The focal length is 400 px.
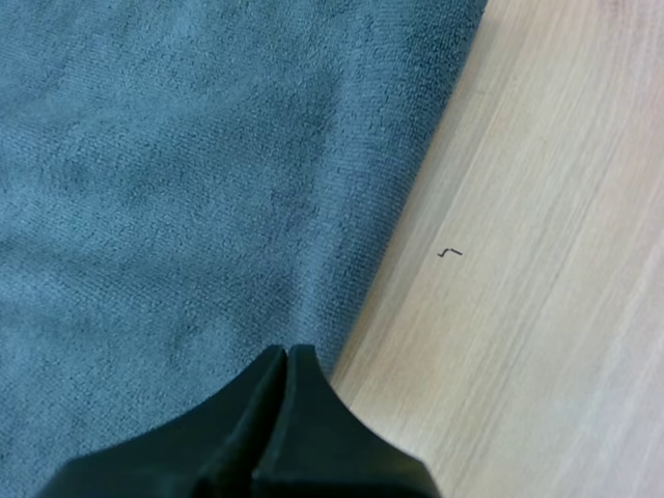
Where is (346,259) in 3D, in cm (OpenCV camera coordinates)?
(0.4, 0.3, 15.7)

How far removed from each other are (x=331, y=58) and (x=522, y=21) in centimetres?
8.7

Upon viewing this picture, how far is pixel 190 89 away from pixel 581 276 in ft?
0.64

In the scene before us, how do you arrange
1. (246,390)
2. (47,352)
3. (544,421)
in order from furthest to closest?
1. (47,352)
2. (544,421)
3. (246,390)

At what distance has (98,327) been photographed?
0.18m

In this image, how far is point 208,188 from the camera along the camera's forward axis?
0.609 feet

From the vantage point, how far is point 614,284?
0.506 feet

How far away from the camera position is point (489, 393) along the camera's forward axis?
0.16 m

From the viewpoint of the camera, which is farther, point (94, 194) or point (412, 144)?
point (94, 194)

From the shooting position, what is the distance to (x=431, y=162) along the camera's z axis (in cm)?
17.4

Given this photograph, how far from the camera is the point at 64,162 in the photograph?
0.655ft

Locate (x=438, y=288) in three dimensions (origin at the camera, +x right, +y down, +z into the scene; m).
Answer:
(0.042, 0.015, 0.166)

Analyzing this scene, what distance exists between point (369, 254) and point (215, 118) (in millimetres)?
101

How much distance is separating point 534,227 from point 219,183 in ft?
0.45

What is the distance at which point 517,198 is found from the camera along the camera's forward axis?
0.544 feet

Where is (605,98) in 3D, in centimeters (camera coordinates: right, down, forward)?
(11.2, -6.5, 16.6)

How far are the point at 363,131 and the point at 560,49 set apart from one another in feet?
0.31

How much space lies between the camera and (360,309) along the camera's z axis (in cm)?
16.9

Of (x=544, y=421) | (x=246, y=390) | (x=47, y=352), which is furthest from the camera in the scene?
(x=47, y=352)

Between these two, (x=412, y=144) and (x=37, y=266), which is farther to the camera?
(x=37, y=266)

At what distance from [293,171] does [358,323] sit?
0.07m

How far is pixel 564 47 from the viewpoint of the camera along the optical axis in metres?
0.17

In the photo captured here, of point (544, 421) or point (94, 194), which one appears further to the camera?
point (94, 194)
